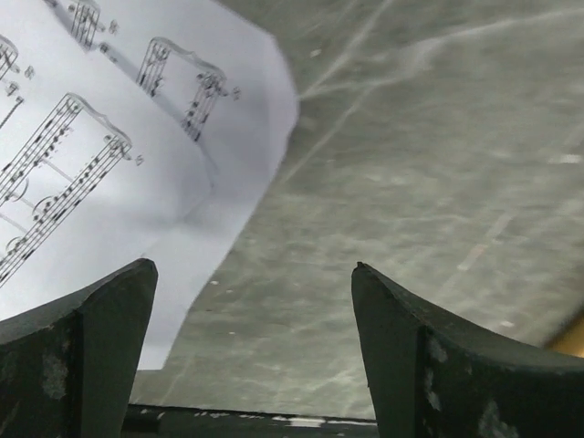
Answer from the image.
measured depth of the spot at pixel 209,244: 19.8 cm
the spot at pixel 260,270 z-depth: 21.6 cm
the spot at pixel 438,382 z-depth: 7.6 cm
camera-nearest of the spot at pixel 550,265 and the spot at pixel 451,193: the spot at pixel 451,193
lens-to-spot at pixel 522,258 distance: 26.9 cm
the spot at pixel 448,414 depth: 7.1 cm
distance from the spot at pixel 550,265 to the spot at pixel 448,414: 26.0 cm
